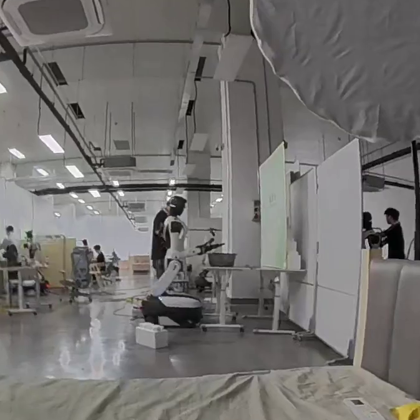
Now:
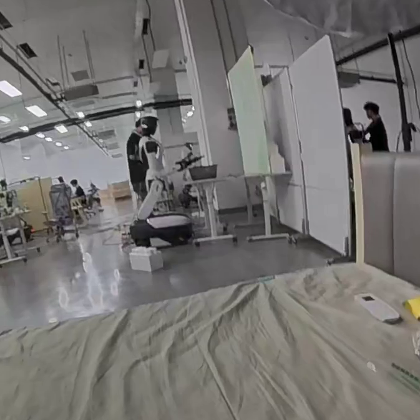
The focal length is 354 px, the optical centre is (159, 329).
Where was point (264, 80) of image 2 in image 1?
[293, 177]
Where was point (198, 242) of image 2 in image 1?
[206, 327]
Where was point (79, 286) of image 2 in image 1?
[82, 350]
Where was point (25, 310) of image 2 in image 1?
[25, 362]
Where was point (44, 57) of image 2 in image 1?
[91, 120]
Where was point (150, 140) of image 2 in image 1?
[176, 220]
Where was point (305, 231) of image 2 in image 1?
[311, 330]
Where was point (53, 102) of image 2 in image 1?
[92, 165]
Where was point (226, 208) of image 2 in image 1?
[239, 297]
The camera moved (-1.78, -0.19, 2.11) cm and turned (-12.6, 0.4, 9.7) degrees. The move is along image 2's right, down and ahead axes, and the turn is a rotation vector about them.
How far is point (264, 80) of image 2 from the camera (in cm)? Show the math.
Match in image 1: (293, 177)
Lens distortion: too large to triangulate
Depth: about 338.7 cm
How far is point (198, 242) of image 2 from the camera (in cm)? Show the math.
Match in image 1: (206, 327)
Lens distortion: small
Without the rotation = (206, 327) rotated by (12.6, -0.4, -9.7) degrees = (197, 240)
Parallax in y = 240 - 242 = -2 px, too small to triangulate
Depth: about 399.5 cm
